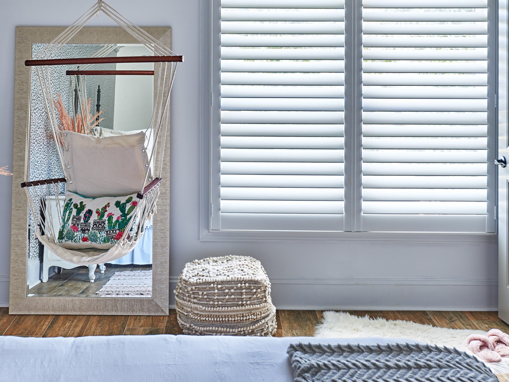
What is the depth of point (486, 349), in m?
2.455
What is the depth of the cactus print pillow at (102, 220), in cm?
237.5
